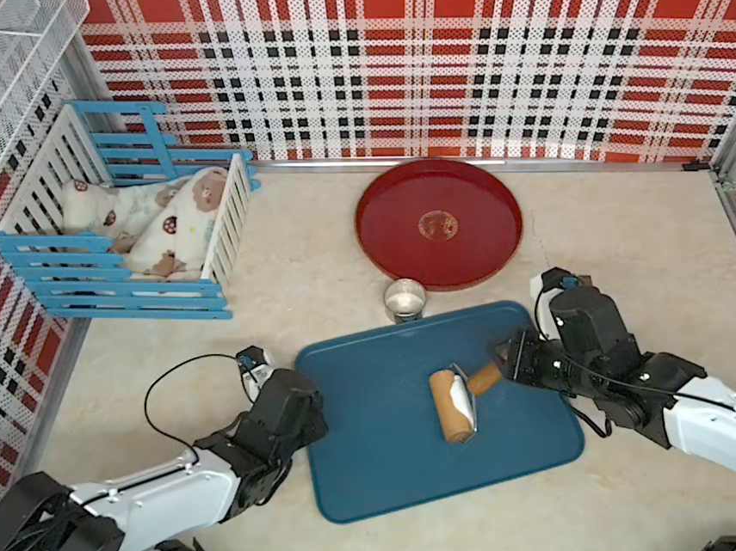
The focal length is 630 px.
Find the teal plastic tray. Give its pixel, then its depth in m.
(386, 449), 0.872 m
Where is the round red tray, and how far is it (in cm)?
(440, 224), 114.2 cm
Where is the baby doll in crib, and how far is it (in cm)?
(162, 229), 105.5 cm
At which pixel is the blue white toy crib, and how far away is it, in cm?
(118, 143), 119.0 cm
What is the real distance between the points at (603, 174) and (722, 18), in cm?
34.4
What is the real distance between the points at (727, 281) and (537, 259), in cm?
31.9
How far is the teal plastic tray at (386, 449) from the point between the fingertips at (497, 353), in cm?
20.4
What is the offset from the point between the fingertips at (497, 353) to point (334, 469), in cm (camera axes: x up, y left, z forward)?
-15.9, 22.2, 0.4
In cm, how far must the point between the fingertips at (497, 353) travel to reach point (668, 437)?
29.1
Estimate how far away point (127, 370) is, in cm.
98.1
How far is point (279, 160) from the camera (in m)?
1.286
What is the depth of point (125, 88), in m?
1.157
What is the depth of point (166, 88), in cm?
116.2
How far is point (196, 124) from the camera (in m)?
1.223
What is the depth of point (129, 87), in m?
1.151
